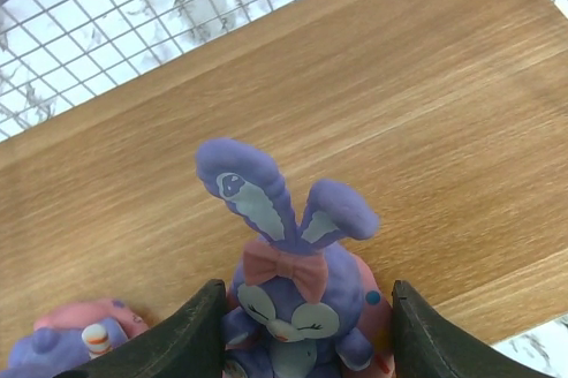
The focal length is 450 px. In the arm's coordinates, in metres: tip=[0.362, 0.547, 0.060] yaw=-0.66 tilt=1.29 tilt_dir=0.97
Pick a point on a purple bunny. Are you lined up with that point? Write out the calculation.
Purple bunny: at (296, 288)
Going straight down, the gripper lands at: (312, 293)
Error right in the picture ≈ 0.004 m
Error up in the picture ≈ -0.008 m
Picture right, in the arm's axes = (cos(yaw), sin(yaw)) = (cos(-0.66), sin(-0.66)) = (0.790, -0.613)
Picture up, in the arm's axes = (-sin(yaw), cos(yaw)) = (0.613, 0.790)
Move = error right × picture right + error up × picture up = 0.004 × (0.790, -0.613) + (-0.008) × (0.613, 0.790) = (-0.002, -0.009) m
Goal = tip + move = (0.362, 0.547) + (-0.002, -0.009) = (0.360, 0.538) m
Distance to move = √((-0.002)² + (-0.009)²) = 0.009 m
Lined up (within 0.02 m)? 0.009 < 0.02, so yes
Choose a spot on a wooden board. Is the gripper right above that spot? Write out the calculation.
Wooden board: at (529, 194)
Going straight down, the gripper lands at: (312, 293)
Error right in the picture ≈ 0.079 m
Error up in the picture ≈ 0.040 m
Picture right, in the arm's axes = (cos(yaw), sin(yaw)) = (cos(-0.66), sin(-0.66)) = (0.790, -0.613)
Picture up, in the arm's axes = (-sin(yaw), cos(yaw)) = (0.613, 0.790)
Move = error right × picture right + error up × picture up = 0.079 × (0.790, -0.613) + 0.040 × (0.613, 0.790) = (0.087, -0.017) m
Goal = tip + move = (0.362, 0.547) + (0.087, -0.017) = (0.449, 0.530) m
Distance to move = √(0.087² + (-0.017)²) = 0.089 m
Lined up (within 0.02 m)? 0.089 ≥ 0.02, so no
